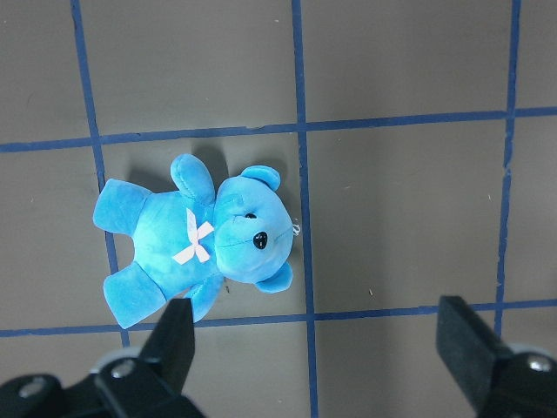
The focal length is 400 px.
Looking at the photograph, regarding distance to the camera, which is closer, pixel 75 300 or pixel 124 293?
pixel 124 293

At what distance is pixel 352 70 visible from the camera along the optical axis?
0.453 metres

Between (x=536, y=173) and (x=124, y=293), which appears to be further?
(x=536, y=173)

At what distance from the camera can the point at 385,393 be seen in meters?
0.509

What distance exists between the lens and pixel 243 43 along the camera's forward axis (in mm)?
448

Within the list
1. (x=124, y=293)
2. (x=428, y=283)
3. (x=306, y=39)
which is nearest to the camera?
(x=124, y=293)

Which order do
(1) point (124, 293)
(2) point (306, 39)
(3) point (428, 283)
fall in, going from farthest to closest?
(3) point (428, 283), (2) point (306, 39), (1) point (124, 293)

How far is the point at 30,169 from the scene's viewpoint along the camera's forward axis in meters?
0.469

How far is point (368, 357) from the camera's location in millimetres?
503

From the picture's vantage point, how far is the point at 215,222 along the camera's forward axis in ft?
1.383

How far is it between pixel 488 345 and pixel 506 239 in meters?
0.427

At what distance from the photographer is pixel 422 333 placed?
0.499 metres

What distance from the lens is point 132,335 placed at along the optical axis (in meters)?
0.501

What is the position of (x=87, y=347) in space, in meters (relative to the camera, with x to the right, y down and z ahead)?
(-0.243, 0.173, 0.501)

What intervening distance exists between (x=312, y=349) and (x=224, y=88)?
33.2 centimetres

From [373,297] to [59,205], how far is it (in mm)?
392

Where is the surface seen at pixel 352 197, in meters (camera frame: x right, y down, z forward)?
(0.083, -0.013, 0.474)

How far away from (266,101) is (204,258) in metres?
0.189

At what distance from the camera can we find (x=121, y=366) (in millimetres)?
103

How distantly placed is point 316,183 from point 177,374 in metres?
0.367

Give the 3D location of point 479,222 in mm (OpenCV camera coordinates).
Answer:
(235, 17, 480)

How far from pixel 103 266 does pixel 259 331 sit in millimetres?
206

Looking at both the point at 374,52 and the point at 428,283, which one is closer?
the point at 374,52
